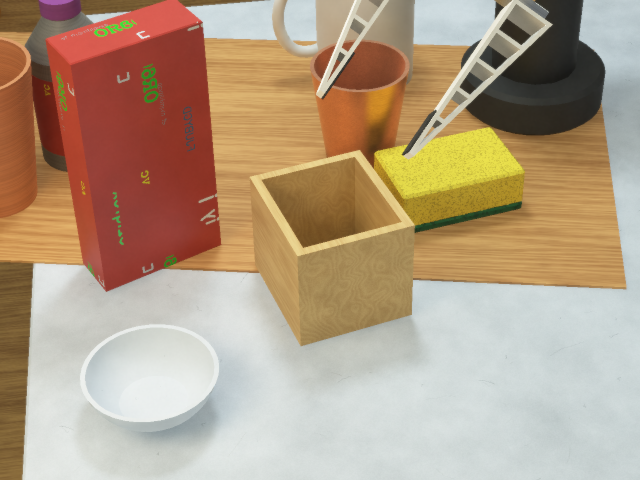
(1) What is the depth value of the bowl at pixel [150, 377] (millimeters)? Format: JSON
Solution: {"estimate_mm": 859}
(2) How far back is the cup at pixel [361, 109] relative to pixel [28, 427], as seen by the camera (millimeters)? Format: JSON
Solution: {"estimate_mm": 149}
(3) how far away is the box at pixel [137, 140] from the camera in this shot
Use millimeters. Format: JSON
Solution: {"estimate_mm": 872}
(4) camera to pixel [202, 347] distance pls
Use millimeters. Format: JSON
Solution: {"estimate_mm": 847}
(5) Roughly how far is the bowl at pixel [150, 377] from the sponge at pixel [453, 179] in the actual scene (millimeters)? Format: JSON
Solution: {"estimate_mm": 265}
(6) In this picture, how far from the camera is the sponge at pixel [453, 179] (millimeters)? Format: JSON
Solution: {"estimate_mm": 963}
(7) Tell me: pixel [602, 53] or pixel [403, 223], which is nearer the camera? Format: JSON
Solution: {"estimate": "pixel [403, 223]"}
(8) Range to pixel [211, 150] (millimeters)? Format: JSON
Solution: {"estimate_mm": 912}
